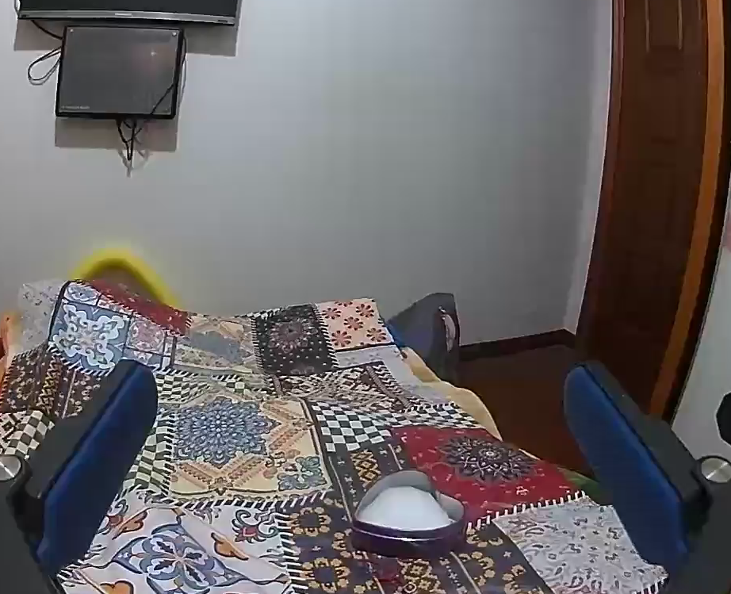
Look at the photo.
[request] Where along the depth axis is the patterned bedspread near [233, 430], counting from the camera?
A) 11.9 inches
B) 21.7 inches
C) 39.7 inches
D) 6.5 inches
[reply] B
[request] Figure out the depth difference between point [110, 58] and the closer purple heart-shaped box near [409, 517]
A) 15.2 inches
B) 30.3 inches
[reply] B
[request] How much is the distance from the patterned bedspread near [233, 430] to point [448, 176]?
A) 116.0 inches
B) 59.6 inches
C) 225.7 inches
[reply] B
[request] Give the range difference of point [156, 284] relative to point [709, 185].
A) 21.0 inches
B) 33.9 inches
[reply] A
[request] Range to point [51, 295]?
A) 61.2 inches
B) 28.6 inches
C) 13.3 inches
D) 131.0 inches
[reply] B
[request] Which is the more distant of point [501, 471] and point [608, 170]?
A) point [501, 471]
B) point [608, 170]
[reply] B
[request] Checking: how far is point [448, 176] from my camera right now?
A) 72.6 inches
B) 35.3 inches
[reply] A
[request] How far is point [156, 284] located from the purple heart-shaped box near [409, 517]?
A) 107.0 inches
B) 26.7 inches
C) 214.4 inches
D) 53.4 inches
[reply] D
